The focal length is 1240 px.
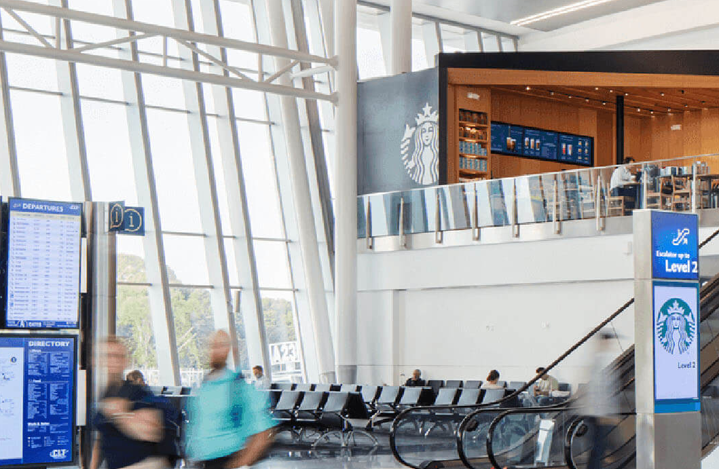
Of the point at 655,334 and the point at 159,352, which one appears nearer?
the point at 655,334

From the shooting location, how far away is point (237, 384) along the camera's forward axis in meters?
6.06

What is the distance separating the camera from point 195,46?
22061 mm

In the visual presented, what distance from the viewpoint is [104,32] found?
22801mm

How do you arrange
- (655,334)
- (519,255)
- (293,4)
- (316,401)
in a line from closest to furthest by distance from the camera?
(655,334), (316,401), (519,255), (293,4)

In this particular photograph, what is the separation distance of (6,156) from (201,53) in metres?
3.56

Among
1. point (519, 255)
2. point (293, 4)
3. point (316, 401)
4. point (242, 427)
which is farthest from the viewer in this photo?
point (293, 4)

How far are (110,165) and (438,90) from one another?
19.2 feet

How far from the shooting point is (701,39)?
25.9 meters

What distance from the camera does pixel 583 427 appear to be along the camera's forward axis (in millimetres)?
11593

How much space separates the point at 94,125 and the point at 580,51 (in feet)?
31.1

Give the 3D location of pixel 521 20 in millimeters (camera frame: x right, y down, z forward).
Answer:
(3753, -4991, 28557)

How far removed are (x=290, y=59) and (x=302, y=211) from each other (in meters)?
2.88

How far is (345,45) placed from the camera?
888 inches

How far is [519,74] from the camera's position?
73.8 ft

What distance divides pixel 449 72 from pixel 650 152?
747cm

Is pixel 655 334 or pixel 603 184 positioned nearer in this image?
pixel 655 334

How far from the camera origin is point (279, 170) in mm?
24022

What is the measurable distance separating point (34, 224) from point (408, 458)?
566cm

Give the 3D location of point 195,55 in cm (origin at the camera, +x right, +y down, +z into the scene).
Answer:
(-307, -337, 2356)

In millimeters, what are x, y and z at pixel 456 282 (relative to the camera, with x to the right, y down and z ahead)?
(1684, 825, 21407)

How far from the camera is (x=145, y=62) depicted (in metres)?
22.7

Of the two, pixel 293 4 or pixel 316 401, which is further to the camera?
pixel 293 4
